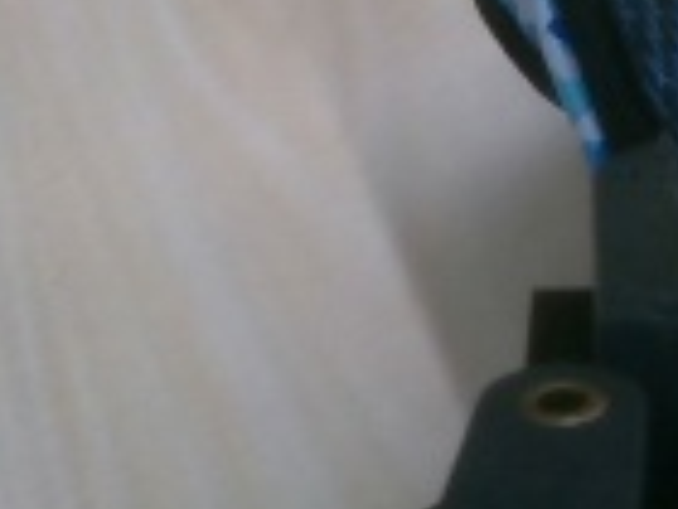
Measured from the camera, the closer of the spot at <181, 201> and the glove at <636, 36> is the glove at <636, 36>.
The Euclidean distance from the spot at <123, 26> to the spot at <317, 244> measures 2.0 inches.
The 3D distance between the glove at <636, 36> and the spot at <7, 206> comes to 4.1 inches.
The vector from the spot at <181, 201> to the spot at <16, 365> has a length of 1.2 inches.
